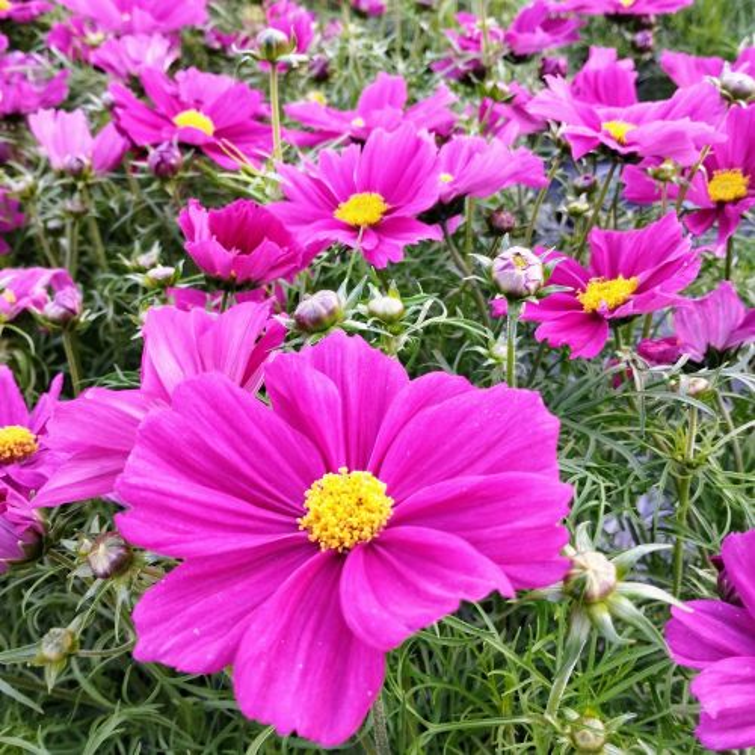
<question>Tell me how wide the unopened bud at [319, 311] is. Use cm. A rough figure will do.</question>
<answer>It's about 1 cm across.</answer>
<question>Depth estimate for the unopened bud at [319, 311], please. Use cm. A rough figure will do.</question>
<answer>Approximately 29 cm.</answer>
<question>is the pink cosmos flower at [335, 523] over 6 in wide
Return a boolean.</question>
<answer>False</answer>
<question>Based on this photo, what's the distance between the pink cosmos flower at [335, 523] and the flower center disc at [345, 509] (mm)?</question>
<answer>Around 3 mm, point to point.</answer>
